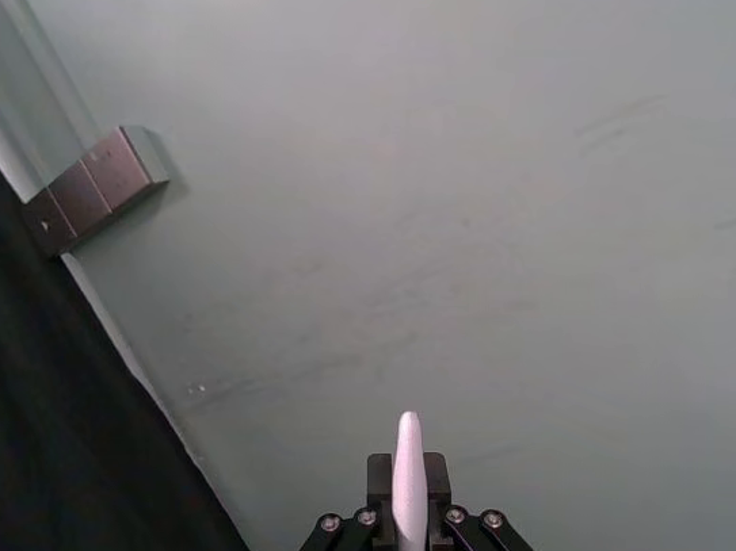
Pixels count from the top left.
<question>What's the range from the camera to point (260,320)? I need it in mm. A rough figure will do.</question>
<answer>770mm</answer>
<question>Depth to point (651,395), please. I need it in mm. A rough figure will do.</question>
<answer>608mm</answer>
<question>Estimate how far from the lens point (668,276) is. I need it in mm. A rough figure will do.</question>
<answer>564mm</answer>
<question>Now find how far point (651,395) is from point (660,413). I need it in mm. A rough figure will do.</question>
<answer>24mm</answer>
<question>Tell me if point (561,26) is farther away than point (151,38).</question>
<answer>No</answer>
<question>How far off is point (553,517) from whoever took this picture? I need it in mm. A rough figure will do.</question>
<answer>700mm</answer>
